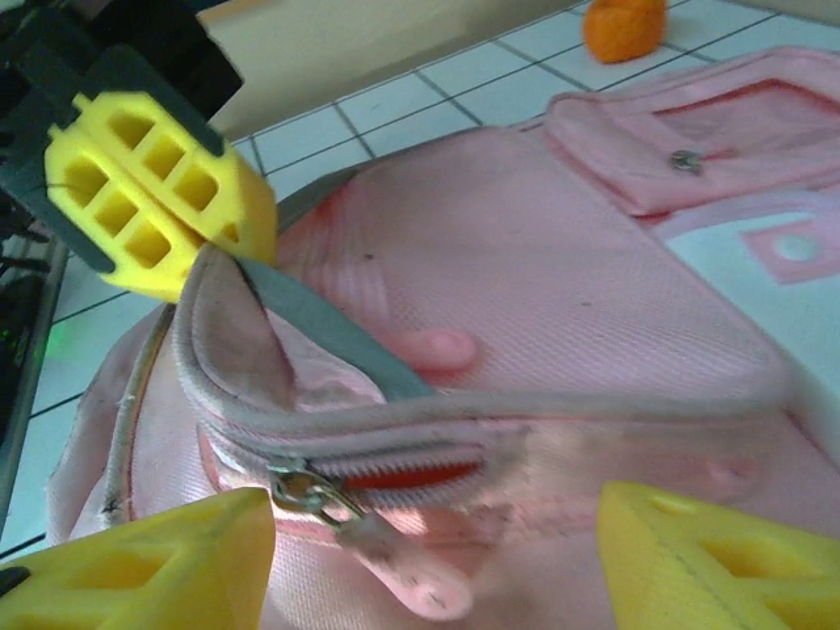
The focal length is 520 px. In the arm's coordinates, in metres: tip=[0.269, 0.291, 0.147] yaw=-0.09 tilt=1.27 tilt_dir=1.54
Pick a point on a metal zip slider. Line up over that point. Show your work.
Metal zip slider: at (313, 496)
Going straight down, the gripper lands at: (467, 598)
Gap right in the picture: about -0.022 m
Gap up in the picture: about 0.004 m
Picture right, in the arm's axes = (cos(yaw), sin(yaw)) = (cos(-0.09), sin(-0.09)) = (0.996, -0.090)
Picture up, in the arm's axes = (-sin(yaw), cos(yaw)) = (0.090, 0.996)
Move = gap right * picture right + gap up * picture up = -0.022 * (0.996, -0.090) + 0.004 * (0.090, 0.996) = (-0.022, 0.006) m
New position = tip + move = (0.269, 0.291) + (-0.022, 0.006) = (0.247, 0.297) m
Length of the move = sqrt((-0.022)^2 + 0.006^2) = 0.023 m
Lined up already (within 0.02 m)? 0.023 >= 0.02, so no
